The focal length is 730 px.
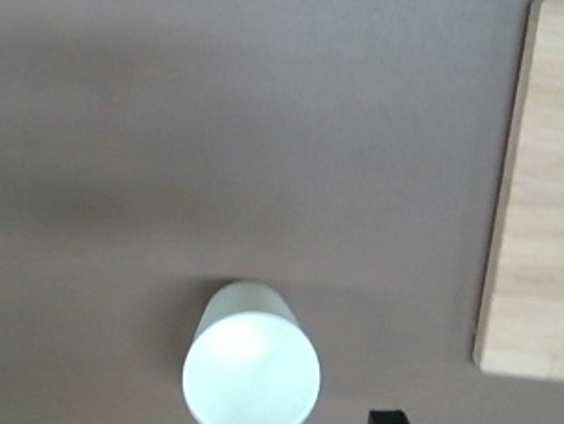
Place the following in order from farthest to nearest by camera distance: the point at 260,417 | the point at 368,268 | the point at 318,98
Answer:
the point at 368,268 → the point at 318,98 → the point at 260,417

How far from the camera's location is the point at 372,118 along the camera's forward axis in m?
0.457

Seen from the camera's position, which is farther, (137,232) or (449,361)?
(449,361)

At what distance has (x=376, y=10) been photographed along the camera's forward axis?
1.446ft

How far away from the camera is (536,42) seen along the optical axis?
0.443 meters

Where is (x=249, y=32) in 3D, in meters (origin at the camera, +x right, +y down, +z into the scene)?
(-0.020, -0.110, 0.438)

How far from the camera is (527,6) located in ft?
1.469

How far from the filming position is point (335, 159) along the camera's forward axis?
1.514 ft

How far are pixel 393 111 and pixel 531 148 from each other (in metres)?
0.086

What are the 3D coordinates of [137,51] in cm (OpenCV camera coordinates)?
(-8.9, -9.9, 43.5)

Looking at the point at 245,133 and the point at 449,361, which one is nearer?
the point at 245,133

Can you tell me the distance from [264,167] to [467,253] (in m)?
0.143

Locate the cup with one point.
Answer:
(251, 363)

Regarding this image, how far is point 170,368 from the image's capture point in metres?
0.488

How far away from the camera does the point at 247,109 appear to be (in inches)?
17.68

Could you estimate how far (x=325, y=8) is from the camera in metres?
0.438

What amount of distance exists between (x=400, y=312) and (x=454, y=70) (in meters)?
0.160

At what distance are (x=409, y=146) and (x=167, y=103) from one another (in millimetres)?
155
